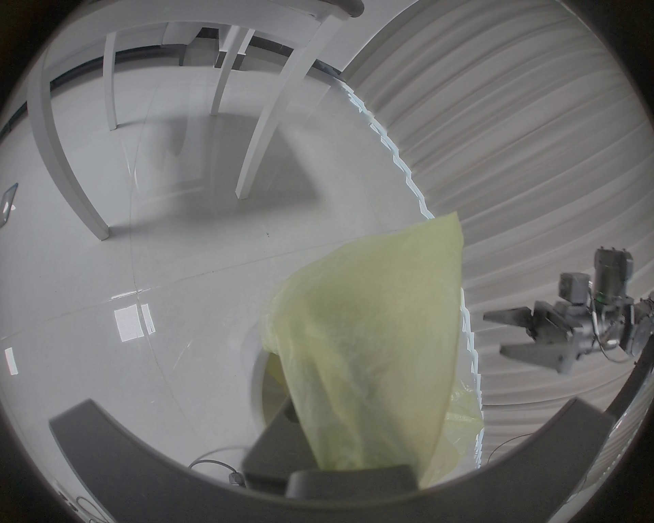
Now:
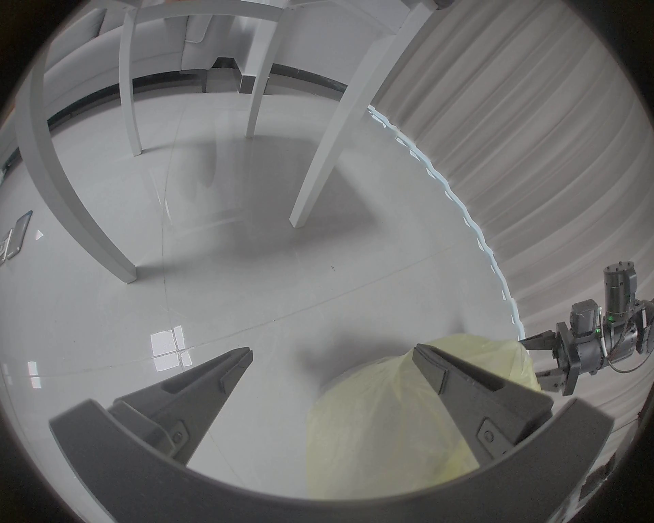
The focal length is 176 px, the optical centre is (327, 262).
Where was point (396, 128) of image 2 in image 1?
[371, 114]
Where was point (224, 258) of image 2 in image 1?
[178, 221]
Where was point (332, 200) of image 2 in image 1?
[280, 177]
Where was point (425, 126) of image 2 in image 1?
[400, 115]
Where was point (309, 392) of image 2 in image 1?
[235, 332]
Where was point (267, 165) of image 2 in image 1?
[225, 142]
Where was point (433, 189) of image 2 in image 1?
[394, 176]
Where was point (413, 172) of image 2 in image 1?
[375, 158]
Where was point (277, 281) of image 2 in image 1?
[219, 242]
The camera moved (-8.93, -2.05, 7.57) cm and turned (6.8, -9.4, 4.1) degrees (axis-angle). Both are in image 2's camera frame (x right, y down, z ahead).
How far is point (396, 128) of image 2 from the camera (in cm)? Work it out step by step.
In image 1: (371, 114)
Lens distortion: too large to triangulate
Depth ~ 123.0 cm
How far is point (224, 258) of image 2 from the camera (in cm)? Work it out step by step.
In image 1: (178, 221)
Lens distortion: too large to triangulate
Depth ~ 28.3 cm
